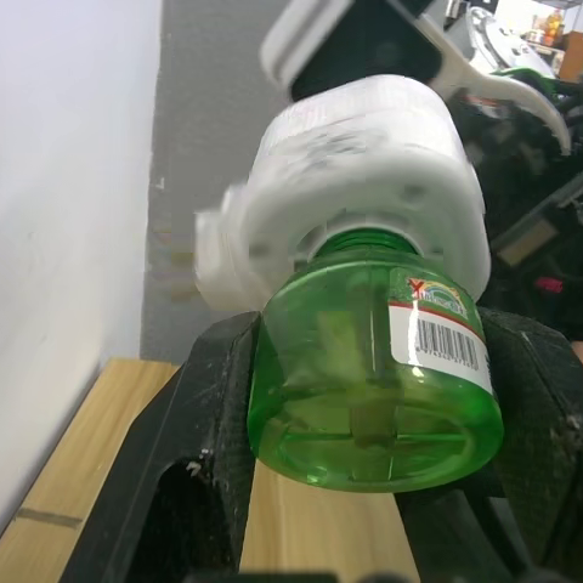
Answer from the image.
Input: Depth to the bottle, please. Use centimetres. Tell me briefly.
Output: The bottle appears at a camera distance of 6.7 cm.
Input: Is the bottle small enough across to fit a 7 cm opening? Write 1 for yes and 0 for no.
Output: 1
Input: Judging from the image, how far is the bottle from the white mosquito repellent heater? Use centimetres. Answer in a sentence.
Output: The real-world distance between the bottle and the white mosquito repellent heater is approximately 4.5 cm.
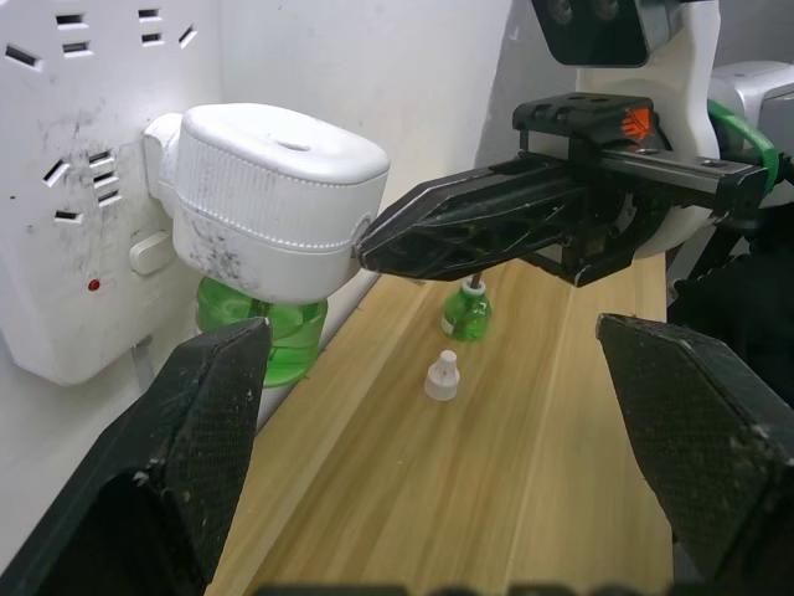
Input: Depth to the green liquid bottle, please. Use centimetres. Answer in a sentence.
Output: The green liquid bottle appears at a camera distance of 10.1 cm.
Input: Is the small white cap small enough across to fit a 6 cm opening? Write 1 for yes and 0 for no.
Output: 1
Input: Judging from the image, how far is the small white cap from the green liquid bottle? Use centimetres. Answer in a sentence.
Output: The real-world distance between the small white cap and the green liquid bottle is approximately 28.6 cm.
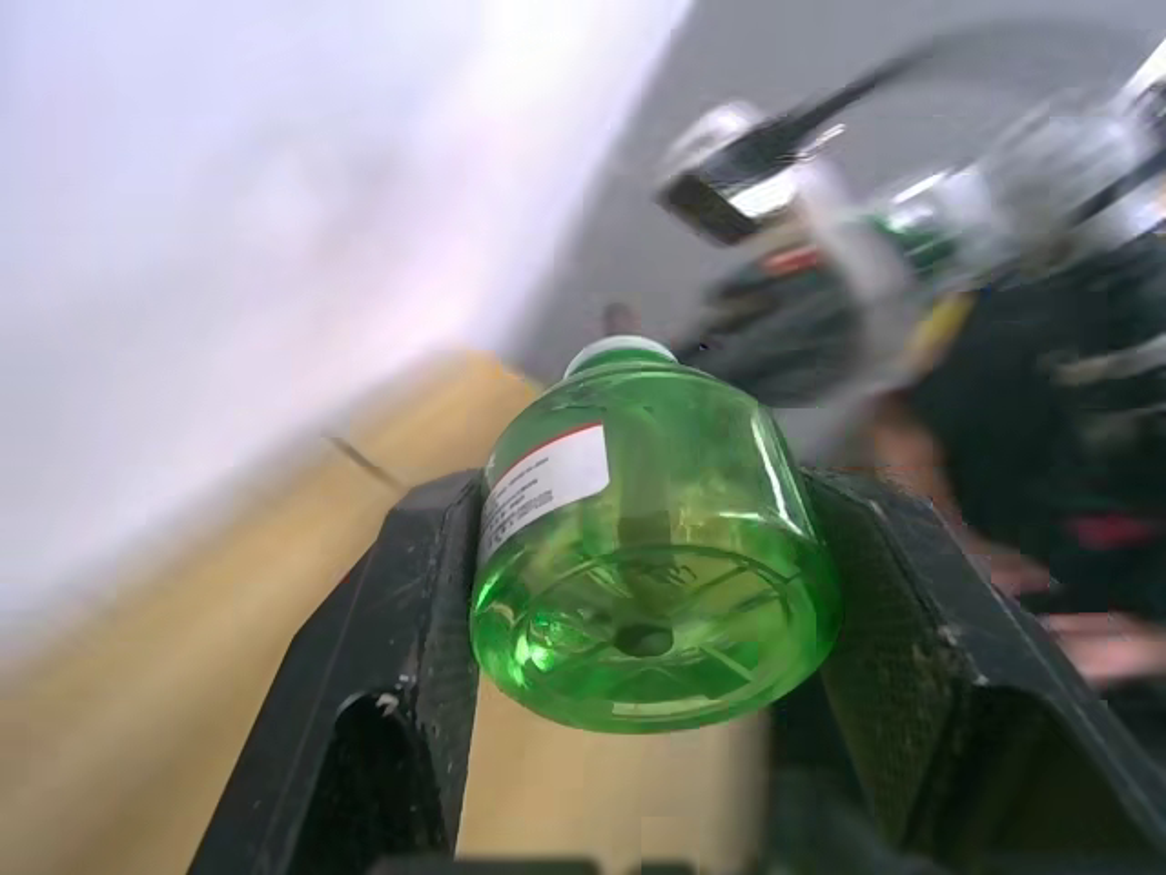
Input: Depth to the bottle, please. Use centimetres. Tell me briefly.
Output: The bottle appears at a camera distance of 7.0 cm.
